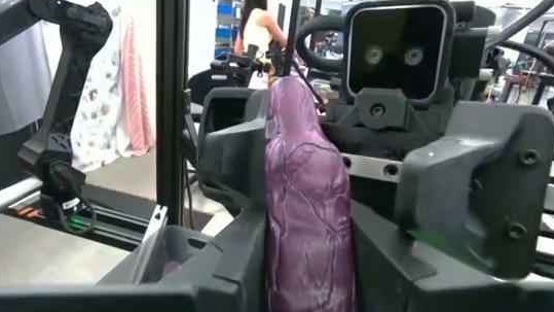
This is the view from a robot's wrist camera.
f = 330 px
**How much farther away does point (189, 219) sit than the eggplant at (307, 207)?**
Relative to the eggplant at (307, 207), point (189, 219) is further back by 50.3cm.

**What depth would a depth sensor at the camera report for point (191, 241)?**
Measured from the camera, point (191, 241) is 56.4cm away.

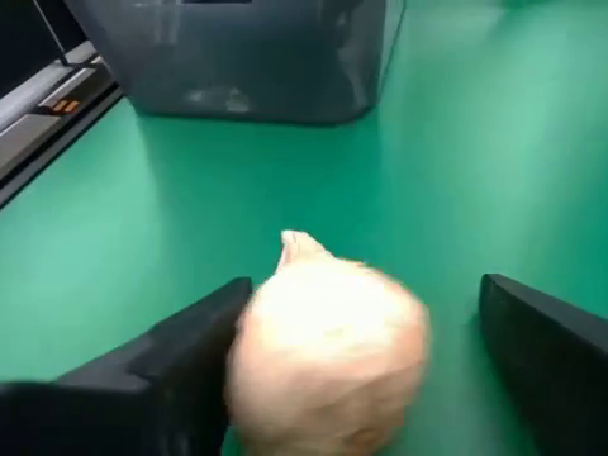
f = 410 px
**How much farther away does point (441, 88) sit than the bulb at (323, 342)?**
Relative to the bulb at (323, 342), point (441, 88) is further back by 11.9cm.

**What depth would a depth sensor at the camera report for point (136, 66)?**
Measured from the camera, point (136, 66) is 18.2cm away.

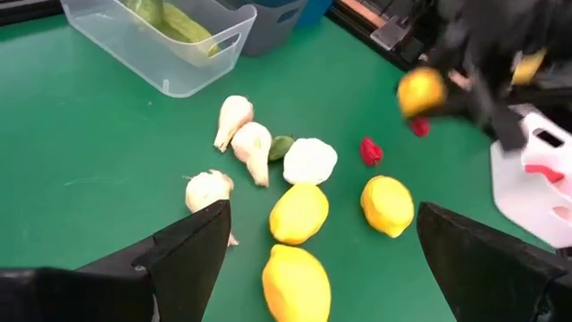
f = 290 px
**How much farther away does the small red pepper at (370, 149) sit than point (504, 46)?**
Relative to point (504, 46), the small red pepper at (370, 149) is further back by 15.4cm.

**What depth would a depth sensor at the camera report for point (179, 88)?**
Measured from the camera, point (179, 88) is 32.4cm away.

